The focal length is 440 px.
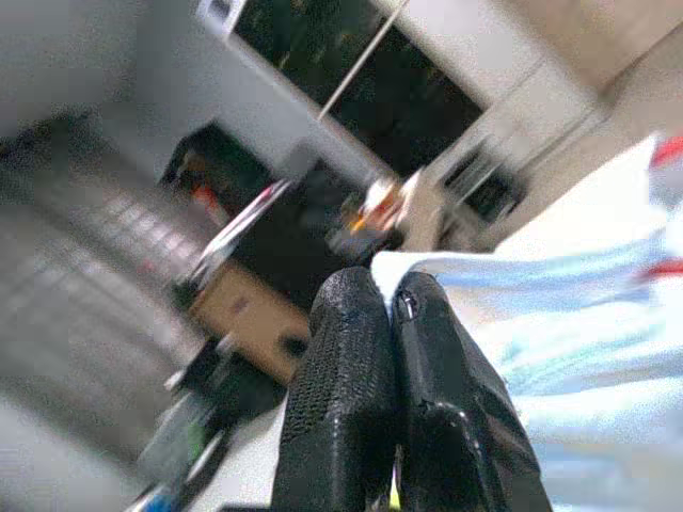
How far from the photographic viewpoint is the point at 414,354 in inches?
2.57

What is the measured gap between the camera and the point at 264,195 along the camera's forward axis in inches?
36.68

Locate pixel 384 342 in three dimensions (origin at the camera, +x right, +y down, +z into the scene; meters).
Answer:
(0.006, 0.014, 0.068)

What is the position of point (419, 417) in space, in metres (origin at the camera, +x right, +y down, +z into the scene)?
(0.010, 0.022, 0.059)

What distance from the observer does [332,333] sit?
0.07 metres

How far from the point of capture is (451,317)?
0.07 m

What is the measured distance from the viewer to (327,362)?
0.06 meters

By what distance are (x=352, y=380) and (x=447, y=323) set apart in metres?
0.02

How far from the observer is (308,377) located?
0.210 feet

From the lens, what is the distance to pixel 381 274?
0.09 metres

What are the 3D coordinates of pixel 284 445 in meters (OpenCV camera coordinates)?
(-0.008, 0.026, 0.059)

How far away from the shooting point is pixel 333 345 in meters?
0.07

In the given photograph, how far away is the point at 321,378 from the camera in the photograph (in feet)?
0.20
